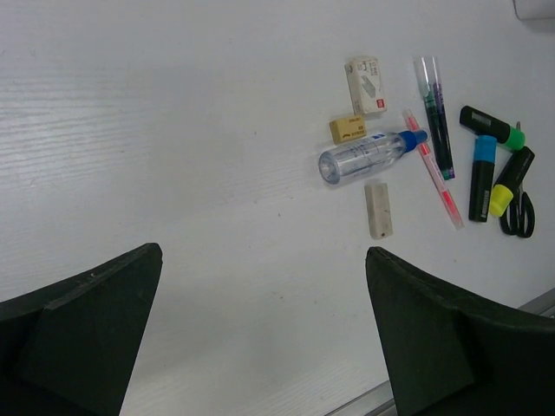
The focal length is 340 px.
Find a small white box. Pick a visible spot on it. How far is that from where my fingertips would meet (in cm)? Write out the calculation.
Where the fingertips would meet: at (261, 252), depth ≈ 14.9 cm
Small white box: at (362, 69), depth ≈ 33.0 cm
Ahead = object depth - fingertip depth = 33.0 - 14.9 = 18.1 cm
Right of the fingertips ≈ 9.2 cm
Down from the fingertips ≈ -15.7 cm
Straight-line distance = √(ahead² + right² + down²) = √(18.1² + 9.2² + (-15.7)²) = 25.7 cm
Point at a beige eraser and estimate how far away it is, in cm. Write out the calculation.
Position in the image: (376, 192)
Edges: (375, 183), (382, 238)
Apparent size = √((382 - 375)² + (238 - 183)²) = 55 px
Real size ≈ 5.5 cm
Depth = focal length × real size / apparent size = 340 × 5.5 / 55 = 34.0 cm
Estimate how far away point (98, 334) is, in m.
0.097
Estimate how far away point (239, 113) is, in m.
0.291
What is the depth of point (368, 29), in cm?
35.4
